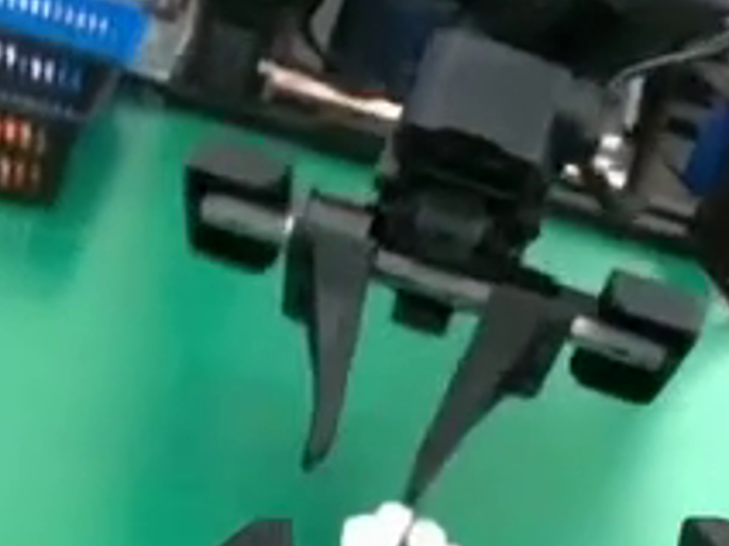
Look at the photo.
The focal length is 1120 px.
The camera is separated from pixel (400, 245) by 40 cm.
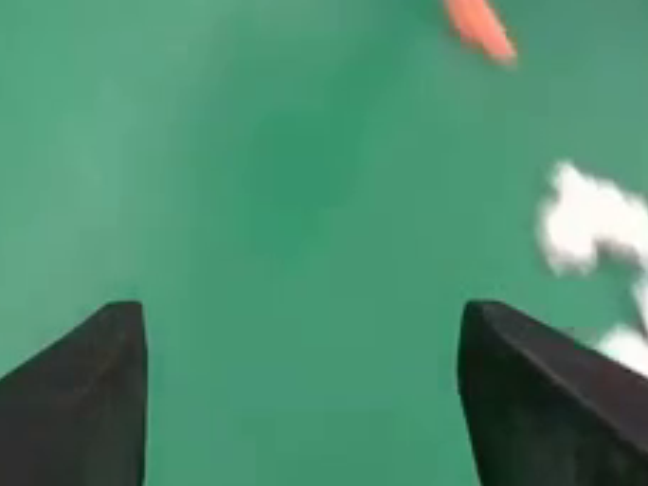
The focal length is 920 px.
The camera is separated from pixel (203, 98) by 37 cm.
